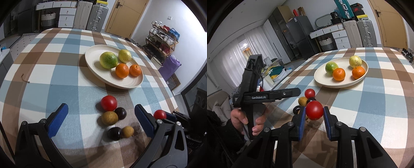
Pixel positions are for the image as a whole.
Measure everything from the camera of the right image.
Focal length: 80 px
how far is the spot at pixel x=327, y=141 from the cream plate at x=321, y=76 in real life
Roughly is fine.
233 mm
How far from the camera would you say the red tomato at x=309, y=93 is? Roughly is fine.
221 mm
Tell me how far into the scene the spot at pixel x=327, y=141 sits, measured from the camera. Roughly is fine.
125 mm
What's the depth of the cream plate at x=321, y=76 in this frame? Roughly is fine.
304 mm
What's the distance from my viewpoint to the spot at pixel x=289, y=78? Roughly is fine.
450 mm
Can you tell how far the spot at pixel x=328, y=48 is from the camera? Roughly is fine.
1843 mm
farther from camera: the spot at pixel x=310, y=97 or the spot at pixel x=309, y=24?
the spot at pixel x=309, y=24
